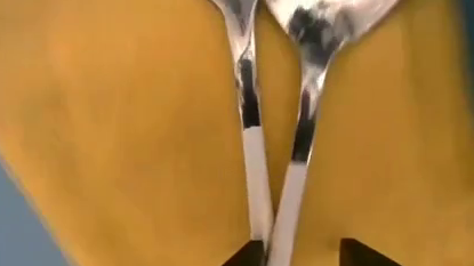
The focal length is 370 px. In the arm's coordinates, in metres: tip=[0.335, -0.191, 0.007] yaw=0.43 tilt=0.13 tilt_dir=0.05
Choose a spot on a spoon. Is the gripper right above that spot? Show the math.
Spoon: at (298, 164)
Where the gripper would land: (298, 251)
Offset right in the image ≈ -0.001 m
Offset up in the image ≈ 0.028 m
Image right, in the arm's axes = (cos(yaw), sin(yaw)) = (cos(0.43), sin(0.43)) = (0.909, 0.417)
Image up, in the arm's axes = (-sin(yaw), cos(yaw)) = (-0.417, 0.909)
Move = offset right × image right + offset up × image up = -0.001 × (0.909, 0.417) + 0.028 × (-0.417, 0.909) = (-0.013, 0.025) m
New position = tip + move = (0.335, -0.191) + (-0.013, 0.025) = (0.322, -0.166) m
Length of the move = √((-0.013)² + 0.025²) = 0.028 m
Lined up (within 0.02 m)? 0.028 ≥ 0.02, so no
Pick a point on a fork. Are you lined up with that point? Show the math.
Fork: at (243, 113)
Where the gripper would land: (298, 251)
Offset right in the image ≈ -0.015 m
Offset up in the image ≈ 0.041 m
Image right, in the arm's axes = (cos(yaw), sin(yaw)) = (cos(0.43), sin(0.43)) = (0.909, 0.417)
Image up, in the arm's axes = (-sin(yaw), cos(yaw)) = (-0.417, 0.909)
Move = offset right × image right + offset up × image up = -0.015 × (0.909, 0.417) + 0.041 × (-0.417, 0.909) = (-0.031, 0.031) m
New position = tip + move = (0.335, -0.191) + (-0.031, 0.031) = (0.304, -0.160) m
Length of the move = √((-0.031)² + 0.031²) = 0.044 m
Lined up (within 0.02 m)? 0.044 ≥ 0.02, so no
